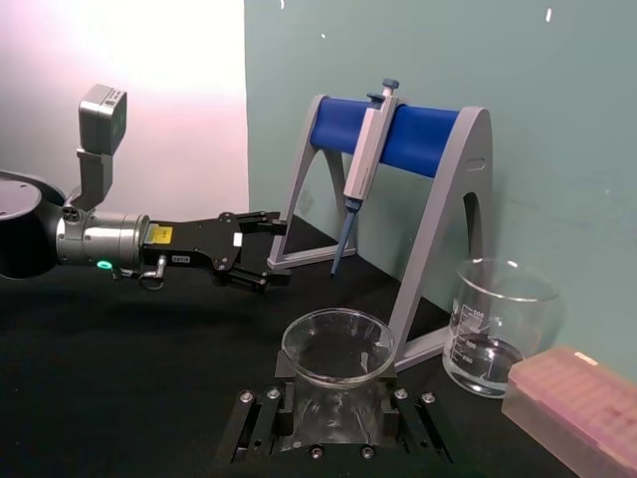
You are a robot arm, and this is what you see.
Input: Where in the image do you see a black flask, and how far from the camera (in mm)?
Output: Not in view
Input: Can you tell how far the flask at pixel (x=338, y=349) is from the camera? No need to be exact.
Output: 178 millimetres
